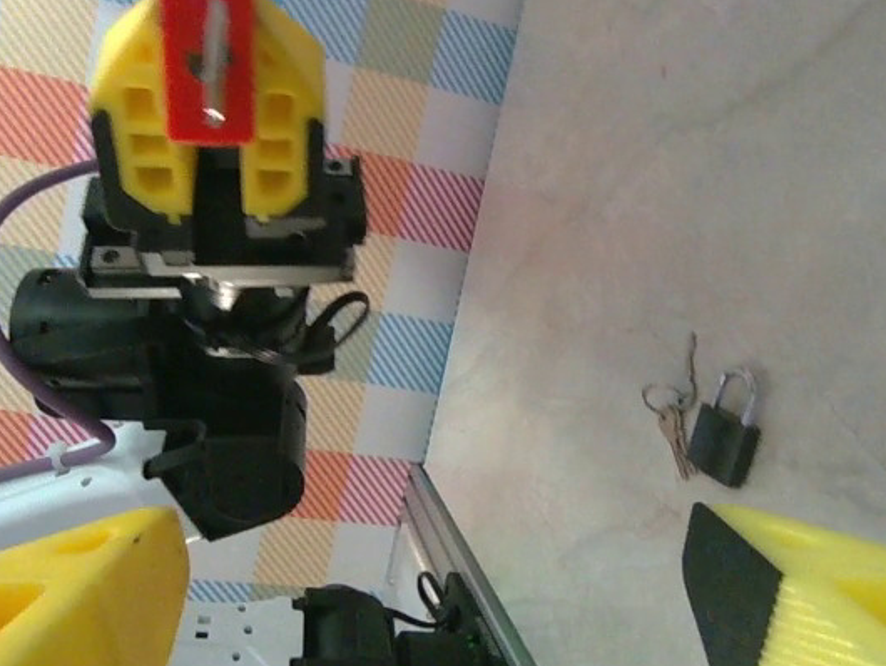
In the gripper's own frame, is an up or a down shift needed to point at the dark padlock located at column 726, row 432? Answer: Down.
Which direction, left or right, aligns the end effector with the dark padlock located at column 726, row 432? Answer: Right.
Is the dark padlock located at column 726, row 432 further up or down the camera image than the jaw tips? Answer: Up.
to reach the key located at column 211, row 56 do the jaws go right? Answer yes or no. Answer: No.
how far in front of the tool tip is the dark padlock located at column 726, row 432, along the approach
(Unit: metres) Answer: Approx. 0.165 m.
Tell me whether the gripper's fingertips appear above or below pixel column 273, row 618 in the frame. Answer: Above.
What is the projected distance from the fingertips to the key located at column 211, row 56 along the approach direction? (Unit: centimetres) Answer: Approx. 8.5 cm.
